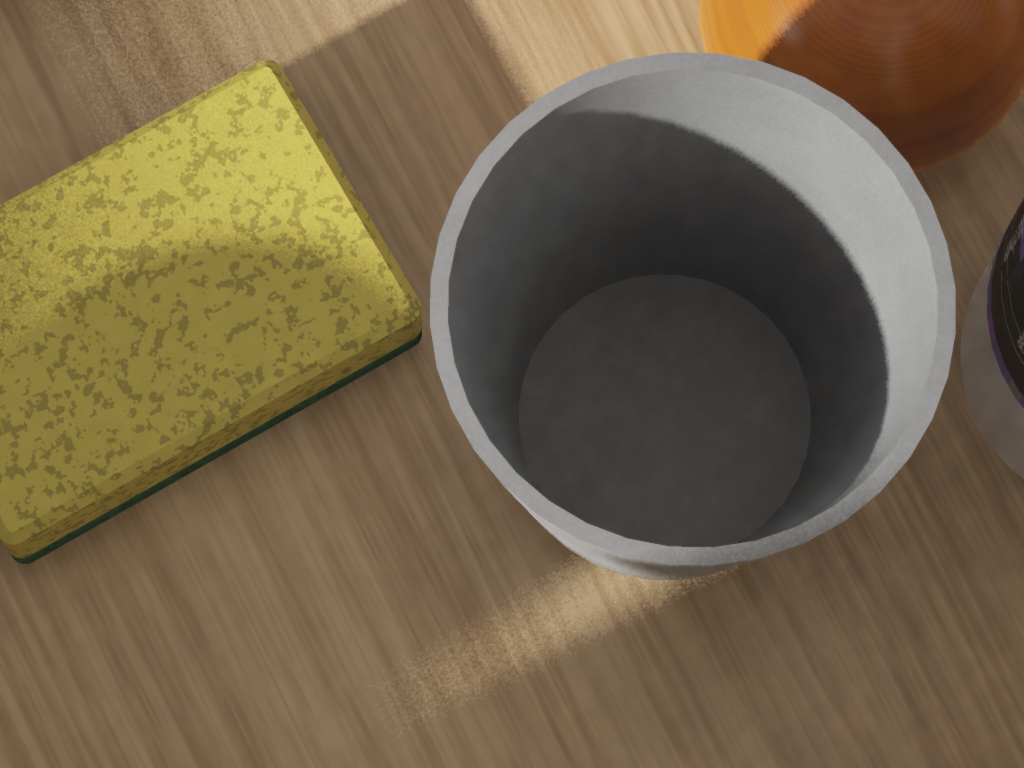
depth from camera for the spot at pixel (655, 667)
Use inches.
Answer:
The depth is 29.5 inches.
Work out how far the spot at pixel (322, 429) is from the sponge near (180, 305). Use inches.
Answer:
It's about 1.6 inches.
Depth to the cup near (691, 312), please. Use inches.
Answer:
Looks like 29.9 inches.
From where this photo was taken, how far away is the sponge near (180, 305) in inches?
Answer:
I'd estimate 29.0 inches.
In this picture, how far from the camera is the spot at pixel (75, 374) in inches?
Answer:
Somewhere near 28.9 inches.
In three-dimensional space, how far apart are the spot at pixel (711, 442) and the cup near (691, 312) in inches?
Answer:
approx 1.0 inches
